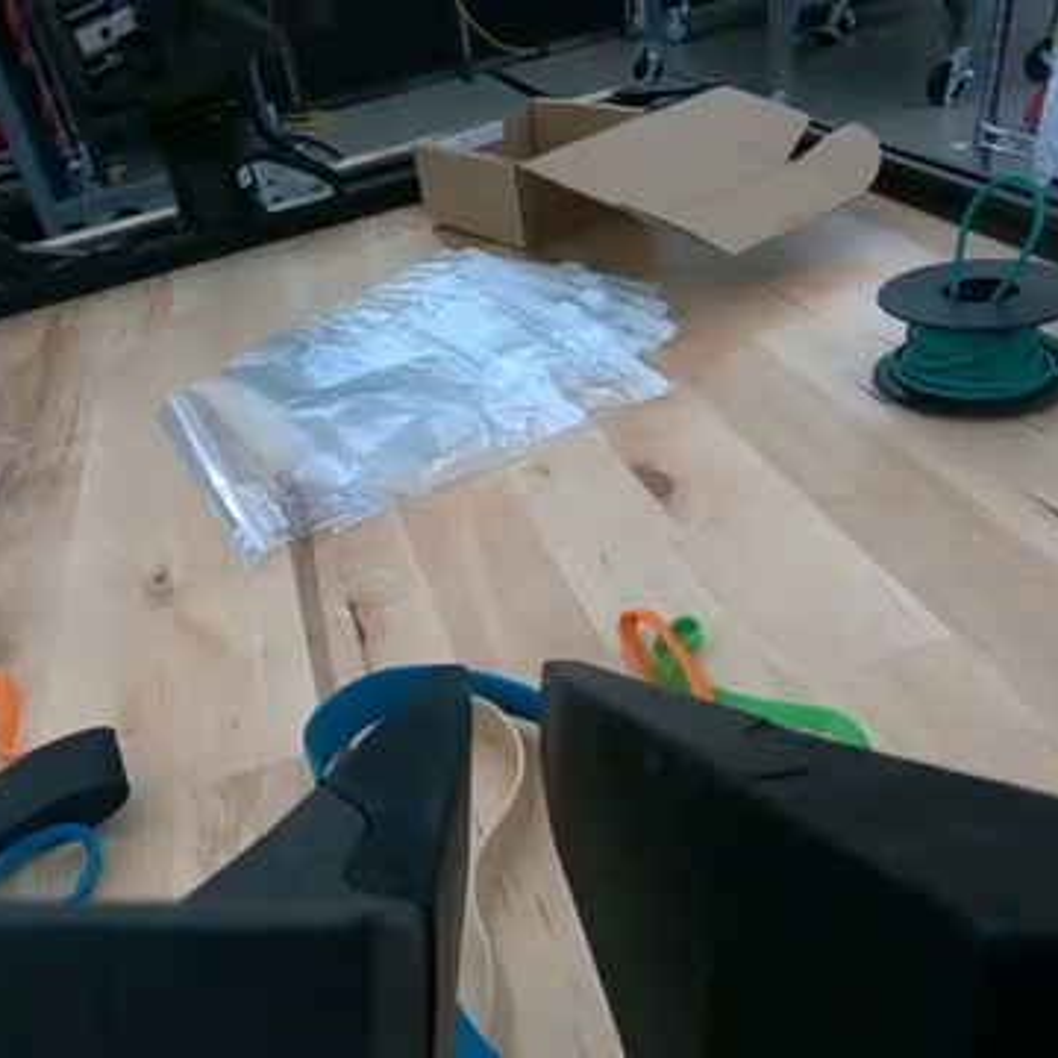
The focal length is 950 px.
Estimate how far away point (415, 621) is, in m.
0.311
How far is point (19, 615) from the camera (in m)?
0.363
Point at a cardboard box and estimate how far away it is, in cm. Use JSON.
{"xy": [686, 163], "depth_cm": 51.5}
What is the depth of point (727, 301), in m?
0.455
